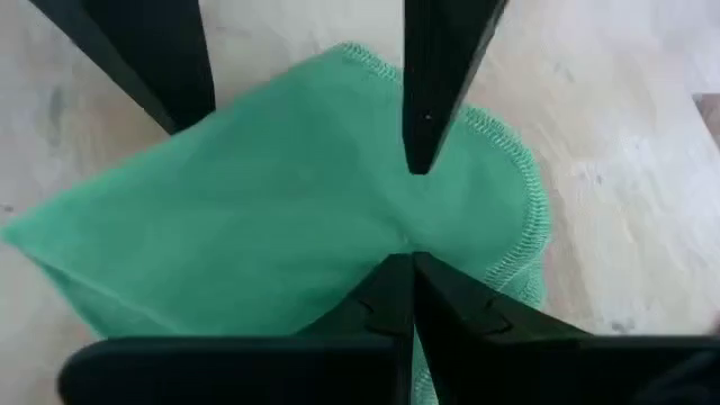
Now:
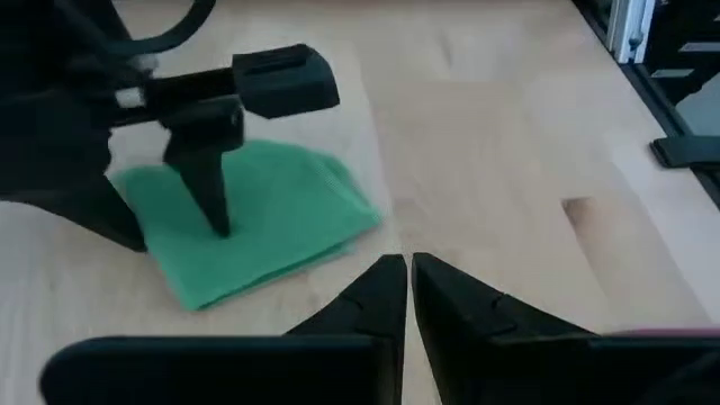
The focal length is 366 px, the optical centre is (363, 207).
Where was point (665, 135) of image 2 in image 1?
out of view
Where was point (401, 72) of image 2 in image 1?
out of view
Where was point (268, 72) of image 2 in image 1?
moved
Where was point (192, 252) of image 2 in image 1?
moved
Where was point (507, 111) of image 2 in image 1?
out of view
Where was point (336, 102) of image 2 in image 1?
moved
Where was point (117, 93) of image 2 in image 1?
moved
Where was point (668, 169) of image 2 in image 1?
out of view
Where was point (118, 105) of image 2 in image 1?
moved
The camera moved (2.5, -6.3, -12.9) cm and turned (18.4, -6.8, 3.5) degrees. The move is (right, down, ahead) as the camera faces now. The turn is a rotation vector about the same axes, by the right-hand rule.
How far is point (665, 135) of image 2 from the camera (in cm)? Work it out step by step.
Same point in image 1: out of view, so can't triangulate
Estimated depth ≈ 22.2 cm
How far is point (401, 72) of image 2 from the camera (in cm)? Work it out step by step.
Same point in image 1: out of view, so can't triangulate
Estimated depth ≈ 23.7 cm
